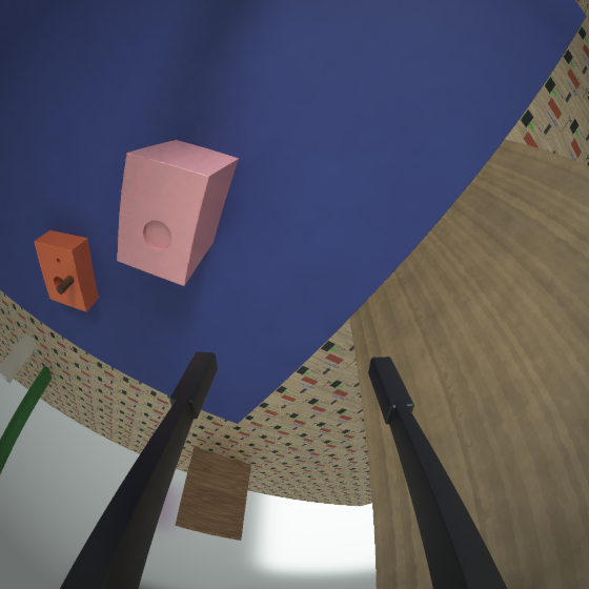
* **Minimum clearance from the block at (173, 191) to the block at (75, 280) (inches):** 4
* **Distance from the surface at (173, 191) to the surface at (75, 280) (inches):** 8
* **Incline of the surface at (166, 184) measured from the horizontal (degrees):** 0
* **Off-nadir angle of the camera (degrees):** 36
